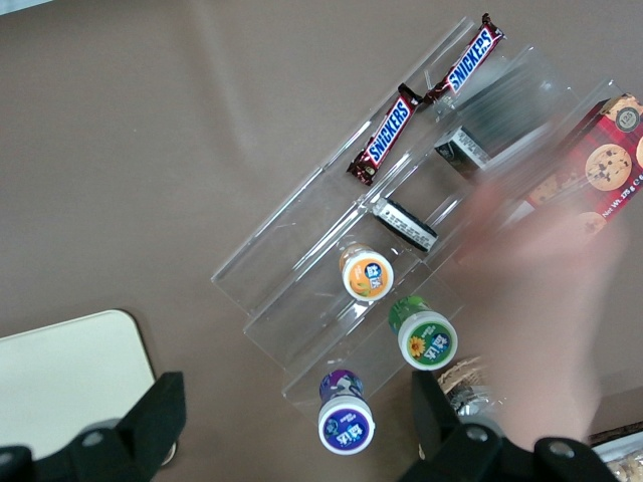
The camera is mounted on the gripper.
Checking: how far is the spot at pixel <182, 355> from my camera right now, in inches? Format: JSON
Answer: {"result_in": 23.3}
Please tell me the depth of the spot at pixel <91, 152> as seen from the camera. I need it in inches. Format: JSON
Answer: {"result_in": 21.7}
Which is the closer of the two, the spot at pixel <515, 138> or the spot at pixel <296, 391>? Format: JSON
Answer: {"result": "spot at pixel <515, 138>"}
